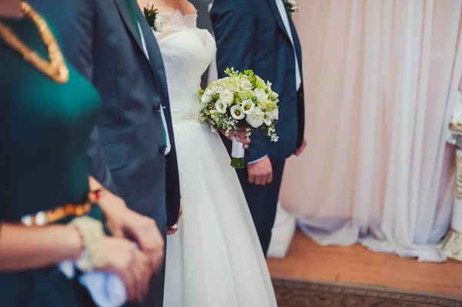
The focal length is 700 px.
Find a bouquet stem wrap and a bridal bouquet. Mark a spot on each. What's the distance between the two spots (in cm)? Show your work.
Bouquet stem wrap: at (237, 155), depth: about 236.2 cm
Bridal bouquet: at (239, 108), depth: about 222.8 cm
Gap across the image: about 15.0 cm
Depth gap = 236.2 - 222.8 = 13.4 cm
Straight-line distance = sqrt(gap across the image^2 + depth gap^2) = sqrt(15.0^2 + 13.4^2) = 20.1 cm
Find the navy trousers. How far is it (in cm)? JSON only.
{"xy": [263, 201], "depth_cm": 274.9}
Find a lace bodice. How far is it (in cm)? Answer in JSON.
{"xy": [185, 58], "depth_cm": 220.8}
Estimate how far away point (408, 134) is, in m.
3.365
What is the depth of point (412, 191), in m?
3.384
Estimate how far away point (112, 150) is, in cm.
176.7
